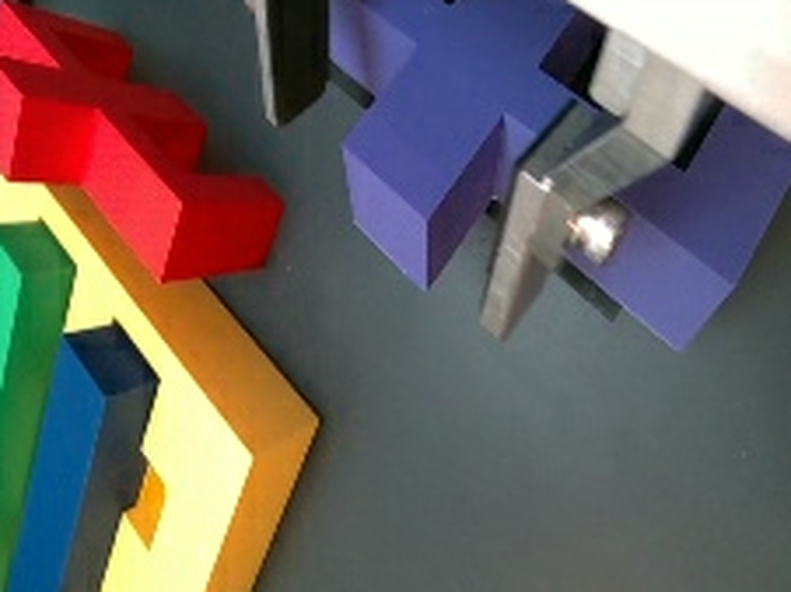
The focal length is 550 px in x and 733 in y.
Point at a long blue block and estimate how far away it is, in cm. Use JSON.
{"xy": [89, 467], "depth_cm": 25.0}
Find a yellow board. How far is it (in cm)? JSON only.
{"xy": [229, 439], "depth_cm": 23.9}
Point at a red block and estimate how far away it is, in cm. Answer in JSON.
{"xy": [57, 106], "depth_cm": 23.2}
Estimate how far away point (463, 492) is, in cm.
24.3
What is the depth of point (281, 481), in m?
0.270
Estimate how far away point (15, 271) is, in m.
0.267
